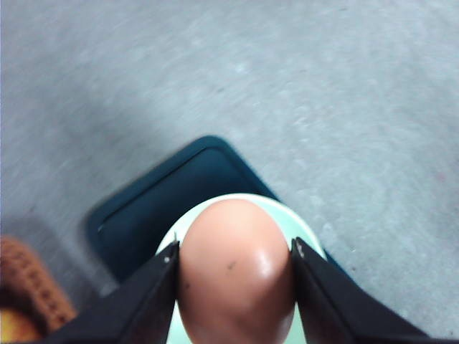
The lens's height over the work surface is 0.320 m.
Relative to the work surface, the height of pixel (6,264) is 0.064 m.
